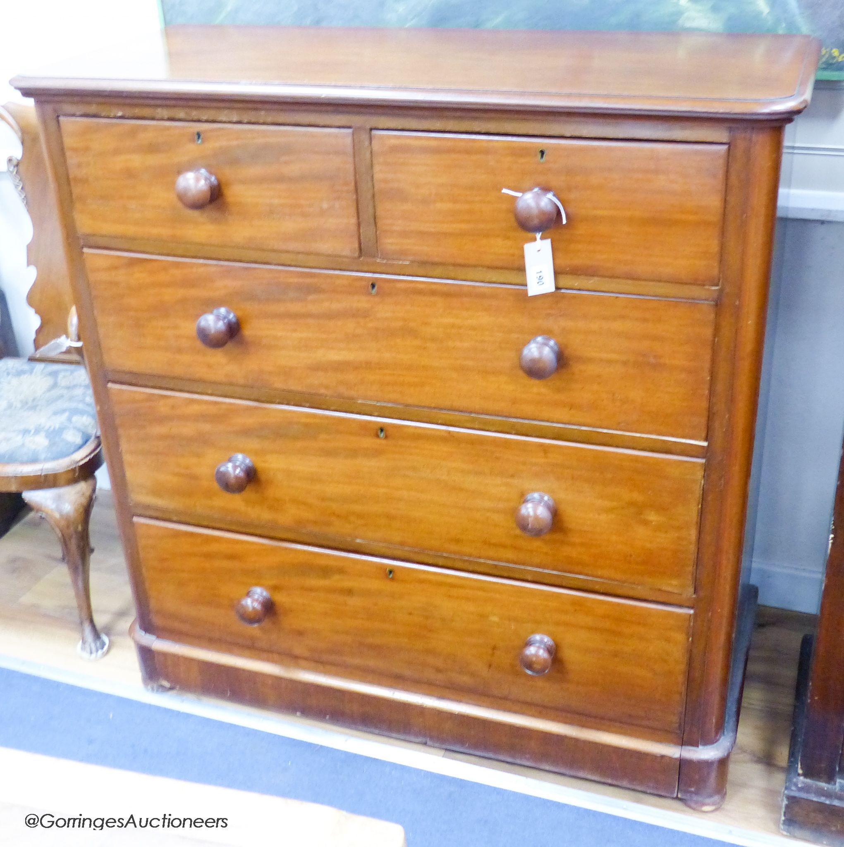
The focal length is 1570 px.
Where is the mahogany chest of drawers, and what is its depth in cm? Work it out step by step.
Location: (437, 377)
Edge pixels: (247, 33), (692, 804)
Apparent size = √((692 − 247)² + (804 − 33)²) = 890 px
Actual size ≈ 137.8 cm
Distance from the camera = focal length × actual size / apparent size = 1570 × 137.8 / 890 = 243.1 cm
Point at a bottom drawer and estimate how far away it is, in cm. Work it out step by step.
Location: (422, 628)
Edge pixels: (143, 573), (685, 679)
Apparent size = √((685 − 143)² + (679 − 573)²) = 552 px
Actual size ≈ 92.7 cm
Distance from the camera = focal length × actual size / apparent size = 1570 × 92.7 / 552 = 263.7 cm
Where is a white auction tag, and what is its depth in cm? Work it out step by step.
Location: (539, 267)
Edge pixels: (539, 239), (539, 293)
Apparent size = 293 − 239 = 54 px
Actual size ≈ 7.8 cm
Distance from the camera = focal length × actual size / apparent size = 1570 × 7.8 / 54 = 226.8 cm
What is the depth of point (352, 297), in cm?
239.5
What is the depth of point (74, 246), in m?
2.53
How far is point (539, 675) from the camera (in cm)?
257.4
